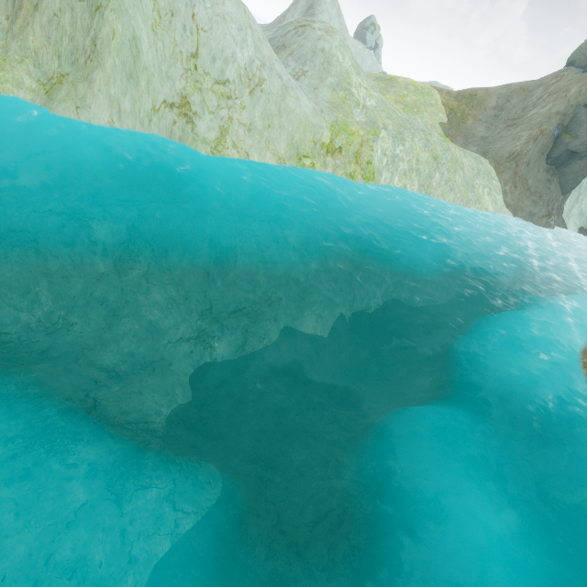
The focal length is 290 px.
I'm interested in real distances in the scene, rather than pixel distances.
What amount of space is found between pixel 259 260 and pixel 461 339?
1408 centimetres

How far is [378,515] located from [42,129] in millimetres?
23612

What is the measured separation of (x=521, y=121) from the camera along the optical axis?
115 feet

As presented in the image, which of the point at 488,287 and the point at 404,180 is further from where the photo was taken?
the point at 488,287

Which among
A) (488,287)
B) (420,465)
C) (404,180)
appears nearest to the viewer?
(420,465)

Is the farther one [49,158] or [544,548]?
[49,158]

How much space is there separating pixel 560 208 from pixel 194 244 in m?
42.8

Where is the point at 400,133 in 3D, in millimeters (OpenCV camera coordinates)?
(9511, -14246, 26125)

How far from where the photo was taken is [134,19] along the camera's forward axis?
15.1m

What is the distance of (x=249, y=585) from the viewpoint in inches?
316

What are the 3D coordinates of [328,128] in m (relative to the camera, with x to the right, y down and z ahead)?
(2.73, -12.73, 22.69)

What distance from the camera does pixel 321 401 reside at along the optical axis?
54.2 feet

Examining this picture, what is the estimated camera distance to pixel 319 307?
19219mm

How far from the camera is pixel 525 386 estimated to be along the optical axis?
47.5ft

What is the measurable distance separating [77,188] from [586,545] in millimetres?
24315

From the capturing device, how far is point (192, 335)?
1614cm

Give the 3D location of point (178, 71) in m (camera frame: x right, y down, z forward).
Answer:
(-6.67, -12.89, 17.02)

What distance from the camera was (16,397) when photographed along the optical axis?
9133 millimetres

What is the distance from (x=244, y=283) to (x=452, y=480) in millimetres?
13806

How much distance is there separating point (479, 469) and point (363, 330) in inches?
541

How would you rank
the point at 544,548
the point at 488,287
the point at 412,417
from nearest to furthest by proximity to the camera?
the point at 544,548
the point at 412,417
the point at 488,287

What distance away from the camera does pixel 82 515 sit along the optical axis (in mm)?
6855

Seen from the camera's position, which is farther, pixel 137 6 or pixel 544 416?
pixel 137 6
